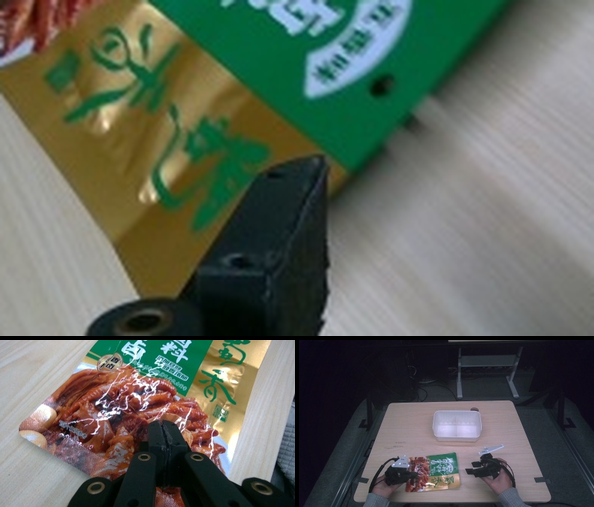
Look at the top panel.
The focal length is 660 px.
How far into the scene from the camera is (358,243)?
0.169 meters

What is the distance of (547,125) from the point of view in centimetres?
15.8

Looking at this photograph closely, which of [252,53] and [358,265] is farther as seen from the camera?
[252,53]

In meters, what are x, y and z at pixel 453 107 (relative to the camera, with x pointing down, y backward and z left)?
(-0.016, -0.173, -0.042)

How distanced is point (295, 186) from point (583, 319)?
8.3 cm

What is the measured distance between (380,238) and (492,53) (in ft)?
0.194

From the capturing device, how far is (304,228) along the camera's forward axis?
0.279ft

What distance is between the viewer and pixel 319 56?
187mm

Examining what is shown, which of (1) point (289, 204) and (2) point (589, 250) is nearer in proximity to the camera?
(1) point (289, 204)

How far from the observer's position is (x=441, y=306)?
0.153m

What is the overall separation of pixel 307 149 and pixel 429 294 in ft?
0.158

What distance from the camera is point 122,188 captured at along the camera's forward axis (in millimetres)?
205

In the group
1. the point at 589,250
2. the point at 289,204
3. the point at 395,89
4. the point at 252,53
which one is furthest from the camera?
the point at 252,53

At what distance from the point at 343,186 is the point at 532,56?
6.1 centimetres

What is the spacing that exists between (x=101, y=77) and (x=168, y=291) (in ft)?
0.289

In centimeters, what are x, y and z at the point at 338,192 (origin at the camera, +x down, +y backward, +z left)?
(0.6, -17.8, -1.2)

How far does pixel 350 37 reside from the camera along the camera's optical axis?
0.604 feet

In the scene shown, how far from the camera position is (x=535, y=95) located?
0.163 meters

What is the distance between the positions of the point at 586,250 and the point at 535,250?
0.038 feet

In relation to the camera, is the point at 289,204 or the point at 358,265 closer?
the point at 289,204

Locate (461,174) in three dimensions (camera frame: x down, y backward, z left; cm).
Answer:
(0.2, -16.4, -4.2)

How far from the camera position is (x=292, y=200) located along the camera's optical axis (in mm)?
87

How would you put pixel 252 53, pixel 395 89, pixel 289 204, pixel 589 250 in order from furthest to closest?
pixel 252 53 > pixel 395 89 > pixel 589 250 > pixel 289 204
